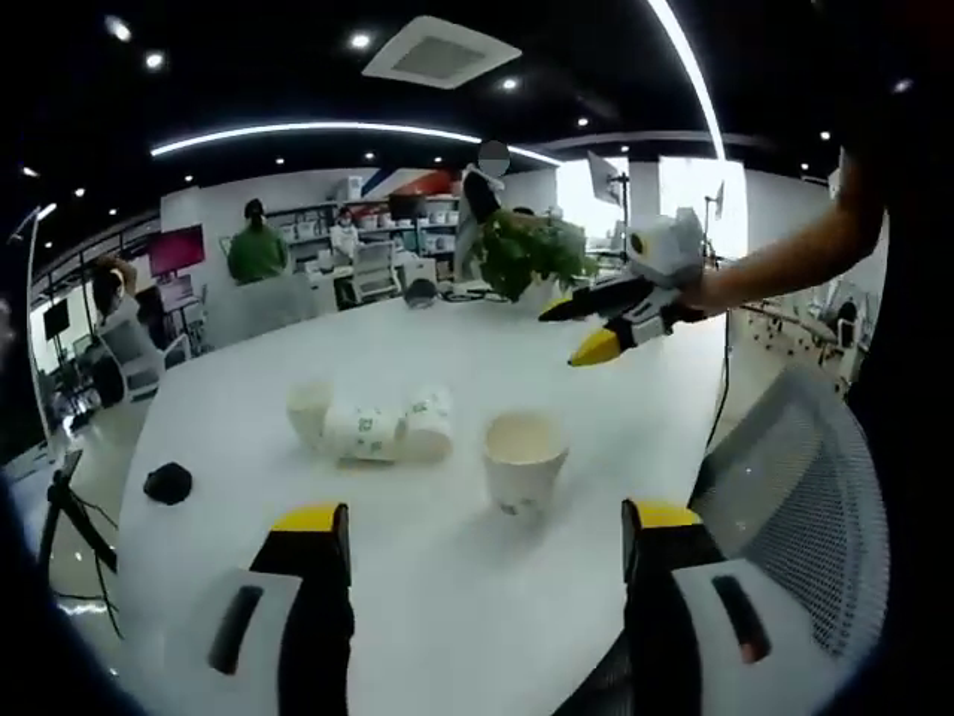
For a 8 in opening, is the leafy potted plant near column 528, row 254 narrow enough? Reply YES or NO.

NO

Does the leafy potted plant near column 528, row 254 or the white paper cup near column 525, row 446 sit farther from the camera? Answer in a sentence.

Between the leafy potted plant near column 528, row 254 and the white paper cup near column 525, row 446, the one lying at greater depth is the leafy potted plant.

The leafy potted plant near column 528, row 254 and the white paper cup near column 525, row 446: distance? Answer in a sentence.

The 3D distance between the leafy potted plant near column 528, row 254 and the white paper cup near column 525, row 446 comes to 65.2 cm.

